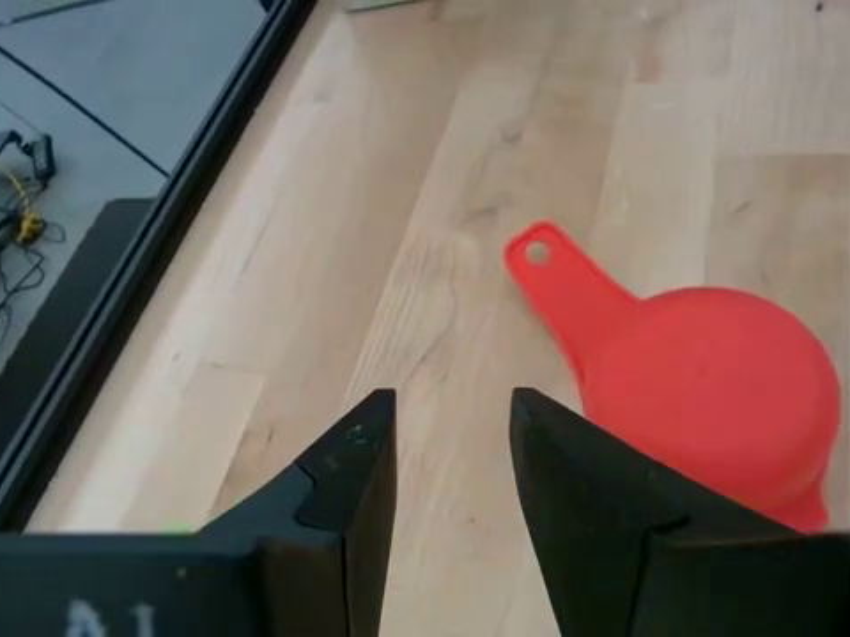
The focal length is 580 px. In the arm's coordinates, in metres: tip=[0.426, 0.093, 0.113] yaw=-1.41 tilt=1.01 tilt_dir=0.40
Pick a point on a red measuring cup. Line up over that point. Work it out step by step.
Red measuring cup: at (703, 368)
Spot straight below the gripper: (551, 558)
Error right in the image ≈ 0.057 m
Error up in the image ≈ 0.036 m
Image right, in the arm's axes = (cos(yaw), sin(yaw)) = (cos(-1.41), sin(-1.41)) = (0.160, -0.987)
Image up, in the arm's axes = (-sin(yaw), cos(yaw)) = (0.987, 0.160)
Move = error right · image right + error up · image up = 0.057 · (0.160, -0.987) + 0.036 · (0.987, 0.160) = (0.045, -0.050) m
New position = tip + move = (0.426, 0.093) + (0.045, -0.050) = (0.471, 0.043) m
Distance to move = √(0.045² + (-0.050)²) = 0.067 m
Lined up already (within 0.02 m)? 0.067 ≥ 0.02, so no
